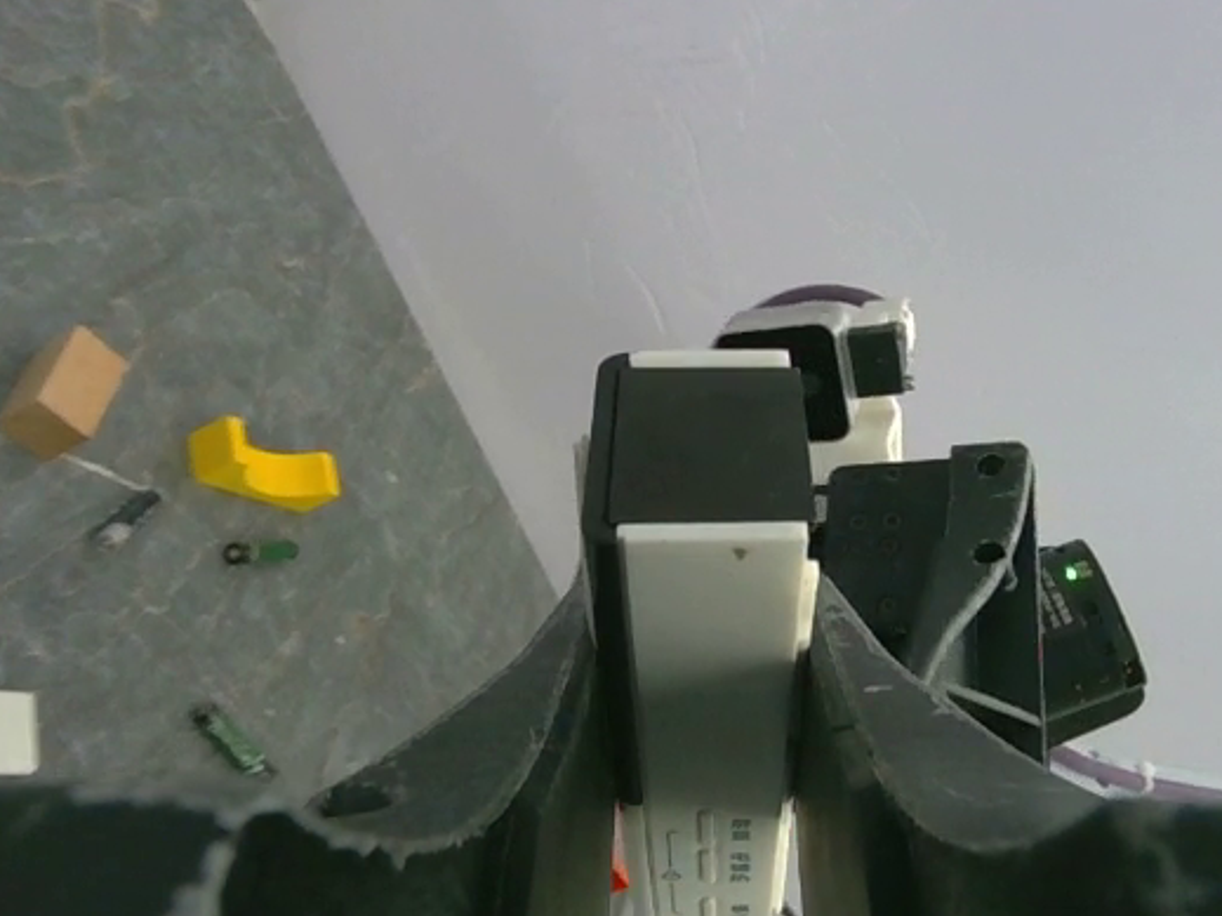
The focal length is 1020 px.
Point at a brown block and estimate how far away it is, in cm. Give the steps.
Location: (69, 382)
Edge pixels: (30, 448), (98, 338)
Span in the image = sqrt((98 - 30)^2 + (448 - 338)^2) = 129 px
Actual span ≈ 5.3 cm
Depth = focal length * actual span / span in the image = 1020 * 5.3 / 129 = 41.9 cm
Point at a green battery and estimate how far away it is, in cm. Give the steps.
Location: (215, 724)
Edge pixels: (196, 705), (264, 774)
Span in the image = sqrt((264 - 196)^2 + (774 - 705)^2) = 97 px
Actual span ≈ 4.2 cm
Depth = focal length * actual span / span in the image = 1020 * 4.2 / 97 = 44.2 cm
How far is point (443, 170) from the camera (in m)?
0.793
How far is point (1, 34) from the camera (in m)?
0.479
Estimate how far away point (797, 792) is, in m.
0.118
